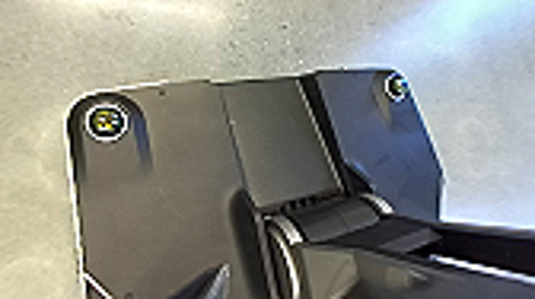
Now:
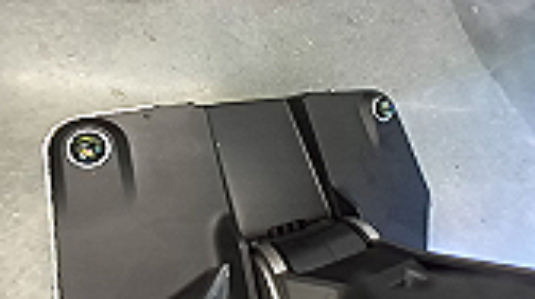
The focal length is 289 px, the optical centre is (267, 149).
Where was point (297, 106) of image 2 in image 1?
[310, 84]
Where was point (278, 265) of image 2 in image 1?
[294, 237]
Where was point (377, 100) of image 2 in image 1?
[390, 77]
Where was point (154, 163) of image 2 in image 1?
[170, 138]
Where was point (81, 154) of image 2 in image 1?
[99, 128]
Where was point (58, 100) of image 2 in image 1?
[72, 81]
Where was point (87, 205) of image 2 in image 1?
[106, 177]
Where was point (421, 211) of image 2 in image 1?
[434, 188]
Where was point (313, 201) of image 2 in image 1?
[326, 179]
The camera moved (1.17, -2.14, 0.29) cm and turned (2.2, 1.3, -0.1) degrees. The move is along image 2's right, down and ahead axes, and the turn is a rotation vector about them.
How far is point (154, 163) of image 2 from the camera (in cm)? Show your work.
Same point in image 1: (170, 138)
Lens distortion: small
Corrected for the turn = (170, 138) rotated by (-2.2, -1.3, 0.1) degrees = (163, 149)
Parallax in y = 149 - 163 = -14 px
Pixels from centre = 149 - 149 = 0 px
Depth = (focal length * move down - pixels from centre * move ahead) / parallax = (289 * (-2.14) - 0 * 0.29) / (-14) = (-618.46 - 0) / (-14) = -618.46 / (-14) = 44.2 cm
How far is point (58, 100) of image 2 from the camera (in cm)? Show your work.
Same point in image 1: (72, 81)
Lens distortion: small
Corrected for the turn = (72, 81) rotated by (-2.2, -1.3, 0.1) degrees = (64, 91)
Parallax in y = 91 - 100 = -9 px, too small to triangulate
Depth ≈ 69.1 cm
